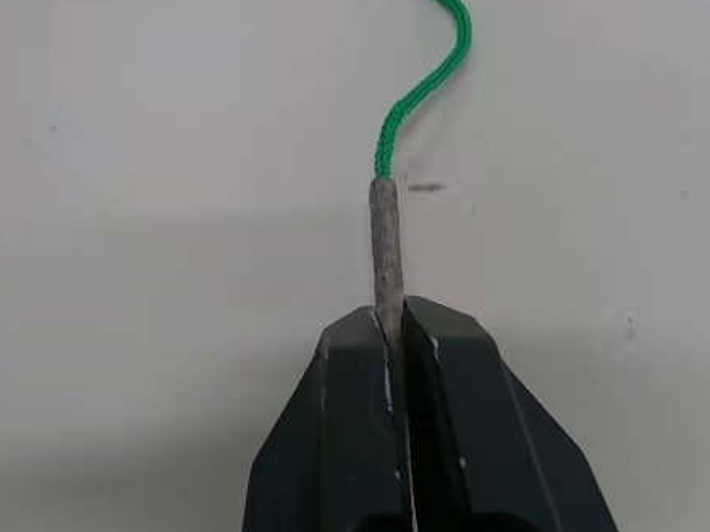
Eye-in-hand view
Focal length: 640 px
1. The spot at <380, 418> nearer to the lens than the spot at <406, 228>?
Yes.
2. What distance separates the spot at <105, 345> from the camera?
99 mm.
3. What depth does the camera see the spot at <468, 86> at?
117 mm.
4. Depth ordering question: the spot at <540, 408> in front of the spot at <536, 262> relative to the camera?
Yes.
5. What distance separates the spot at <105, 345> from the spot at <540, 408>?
66 mm.
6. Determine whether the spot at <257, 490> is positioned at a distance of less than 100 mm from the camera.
Yes.
